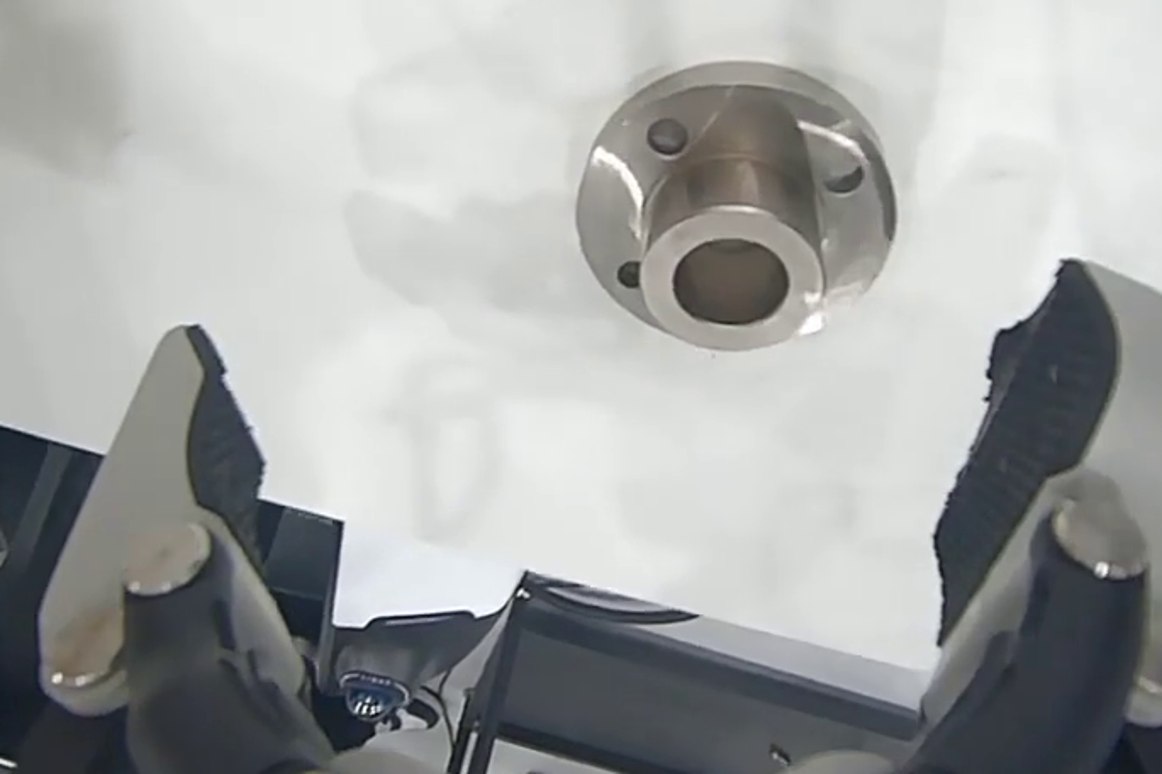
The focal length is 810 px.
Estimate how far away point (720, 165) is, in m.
0.130
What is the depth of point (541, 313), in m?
0.172
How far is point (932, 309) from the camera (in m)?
0.159
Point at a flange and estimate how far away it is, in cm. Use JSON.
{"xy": [740, 224], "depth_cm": 12.5}
